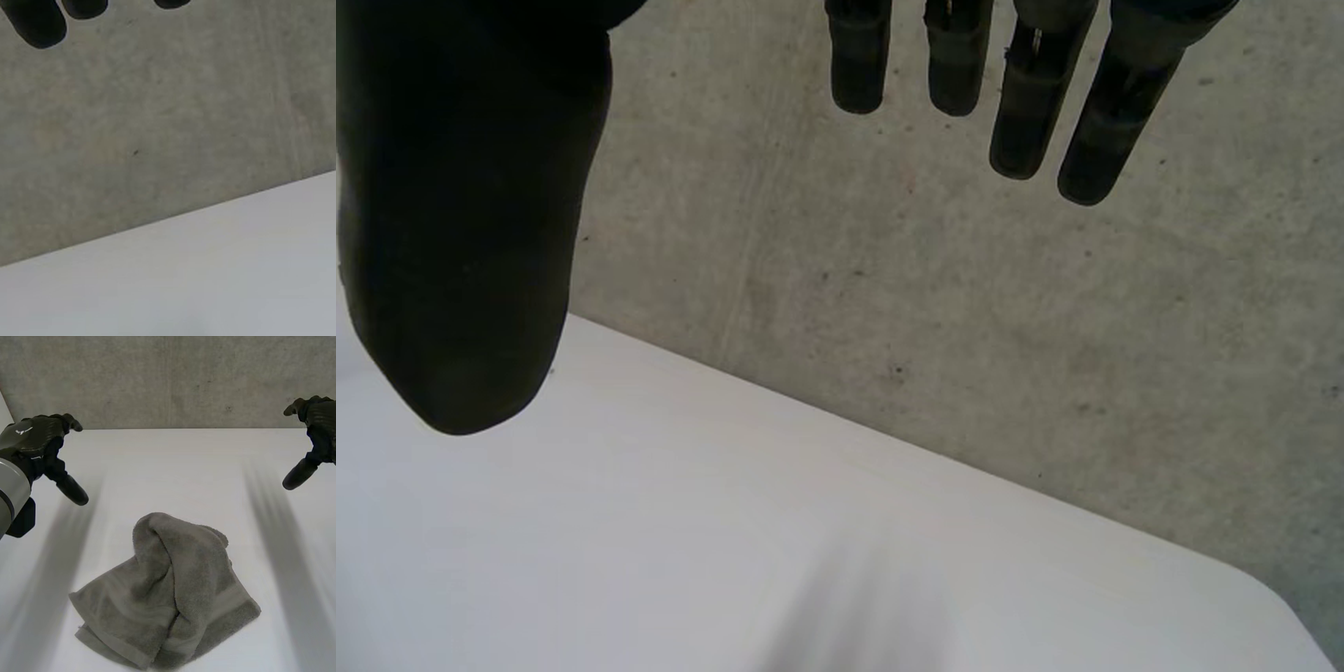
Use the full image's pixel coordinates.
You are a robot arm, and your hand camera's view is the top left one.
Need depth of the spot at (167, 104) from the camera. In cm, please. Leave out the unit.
69.5

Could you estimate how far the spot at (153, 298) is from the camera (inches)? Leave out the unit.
21.9

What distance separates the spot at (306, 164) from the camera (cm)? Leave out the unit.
73.5

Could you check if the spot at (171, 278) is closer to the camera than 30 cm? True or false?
false

